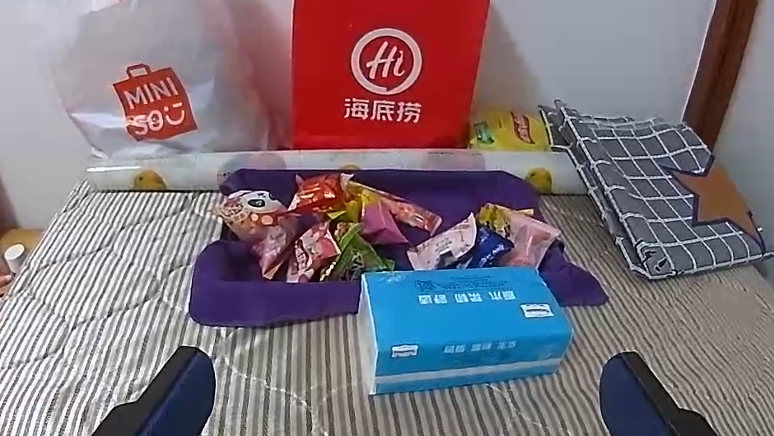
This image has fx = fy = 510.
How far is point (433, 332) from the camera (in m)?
0.360
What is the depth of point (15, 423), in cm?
28.3
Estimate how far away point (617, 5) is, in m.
0.700
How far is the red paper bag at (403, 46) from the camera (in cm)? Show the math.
Real size ≈ 22.9 cm
Edge pixels: (291, 46), (481, 46)
Size in the image = 481 − 291 = 190 px
Distance = focal length × real size ÷ size in the image = 510 × 22.9 ÷ 190 = 61.5 cm
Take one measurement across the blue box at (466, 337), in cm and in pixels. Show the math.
Real size ≈ 9.2 cm
Edge pixels: (460, 270), (471, 382)
Size in the image = √((471 − 460)² + (382 − 270)²) = 113 px
